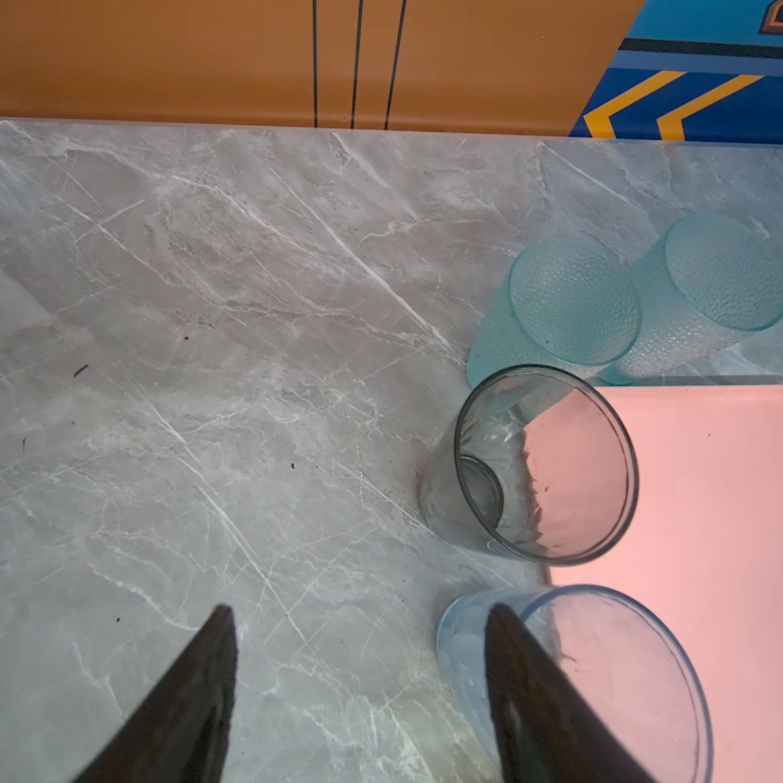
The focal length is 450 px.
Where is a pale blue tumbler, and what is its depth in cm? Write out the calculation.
Position in the image: (712, 282)
Edges: (653, 246), (706, 355)
Size in the image = sqrt((706 - 653)^2 + (355 - 246)^2) = 121 px
Actual size: about 7.3 cm
Depth = focal length * actual size / size in the image = 450 * 7.3 / 121 = 27.1 cm
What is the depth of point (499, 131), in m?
0.475
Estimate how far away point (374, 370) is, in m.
0.352
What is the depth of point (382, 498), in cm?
31.9
